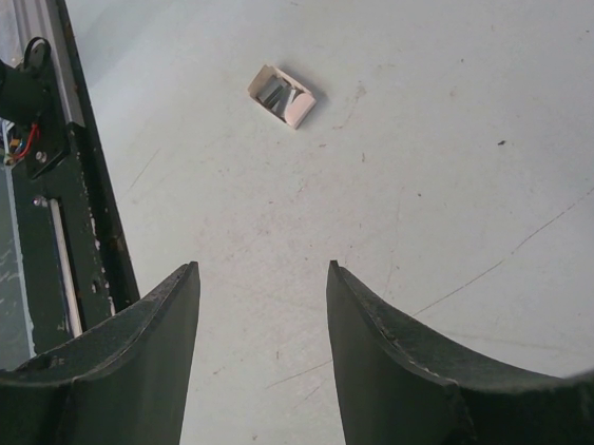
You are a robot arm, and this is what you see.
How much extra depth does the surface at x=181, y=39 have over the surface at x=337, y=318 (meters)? 0.353 m
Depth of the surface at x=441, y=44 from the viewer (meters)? 0.346 m
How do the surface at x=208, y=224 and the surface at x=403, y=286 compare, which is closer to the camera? the surface at x=403, y=286
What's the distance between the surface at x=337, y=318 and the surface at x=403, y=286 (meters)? 0.201 m
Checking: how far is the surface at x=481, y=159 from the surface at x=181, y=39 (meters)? 0.335 m
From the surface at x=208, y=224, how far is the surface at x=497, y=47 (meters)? 0.264 m
